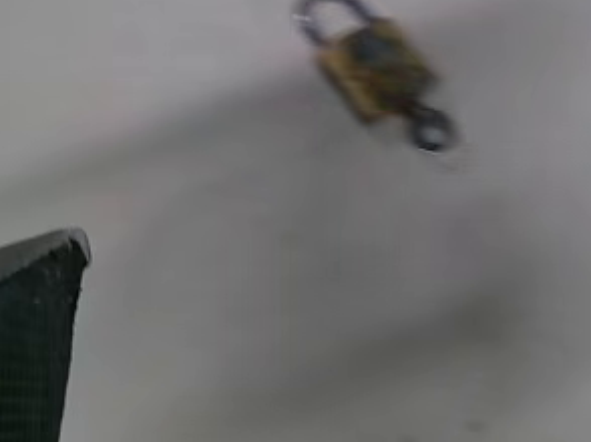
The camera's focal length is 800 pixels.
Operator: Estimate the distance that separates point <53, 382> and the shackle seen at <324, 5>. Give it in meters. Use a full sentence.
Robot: A string stretched from point <53, 382> to the shackle seen at <324, 5> would measure 0.152 meters.
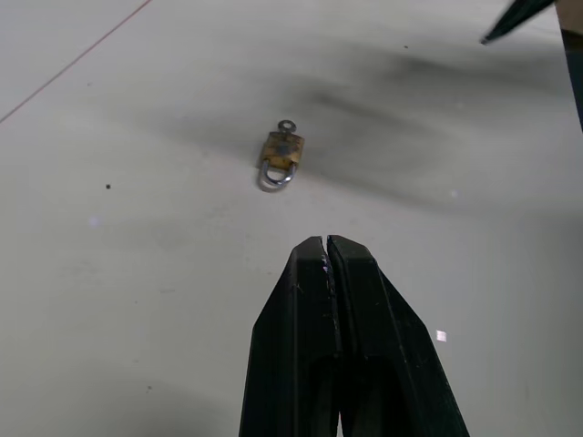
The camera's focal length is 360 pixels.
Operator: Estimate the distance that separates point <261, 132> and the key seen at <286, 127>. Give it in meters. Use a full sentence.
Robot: A string stretched from point <261, 132> to the key seen at <286, 127> would measure 0.017 meters.
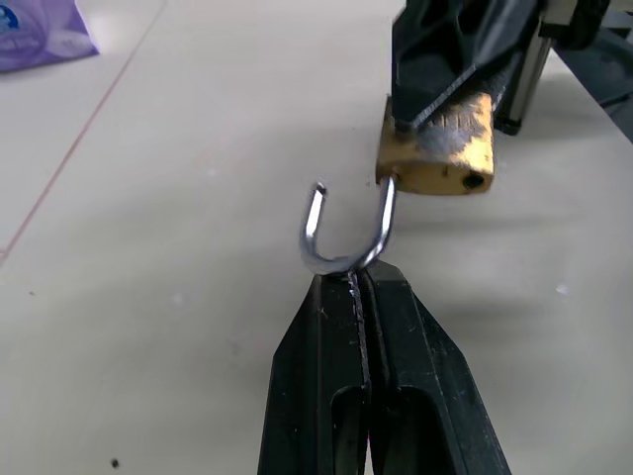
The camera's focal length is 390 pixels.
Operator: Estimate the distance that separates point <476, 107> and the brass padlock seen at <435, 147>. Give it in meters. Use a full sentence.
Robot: A string stretched from point <476, 107> to the brass padlock seen at <435, 147> would measure 0.015 meters.
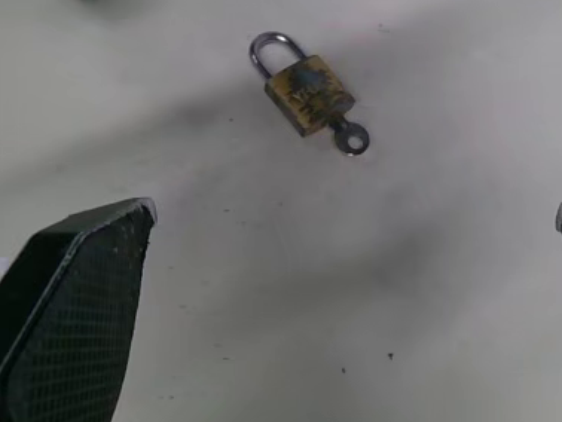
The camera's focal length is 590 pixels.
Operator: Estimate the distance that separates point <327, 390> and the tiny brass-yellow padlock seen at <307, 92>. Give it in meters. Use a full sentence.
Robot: A string stretched from point <327, 390> to the tiny brass-yellow padlock seen at <307, 92> would measure 0.099 meters.
